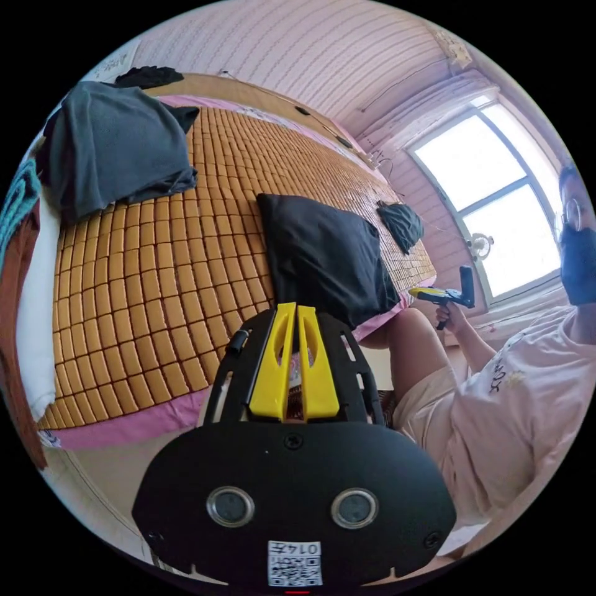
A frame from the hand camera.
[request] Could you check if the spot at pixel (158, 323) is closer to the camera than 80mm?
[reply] no
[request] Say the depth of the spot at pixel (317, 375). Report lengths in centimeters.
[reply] Approximately 7.3cm.
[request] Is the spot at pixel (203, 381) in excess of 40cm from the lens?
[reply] no
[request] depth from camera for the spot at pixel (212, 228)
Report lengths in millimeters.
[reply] That's 214mm.
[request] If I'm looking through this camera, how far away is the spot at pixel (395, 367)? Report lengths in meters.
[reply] Maybe 0.437m.
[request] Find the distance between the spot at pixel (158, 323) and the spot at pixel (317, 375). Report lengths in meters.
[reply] Roughly 0.178m.
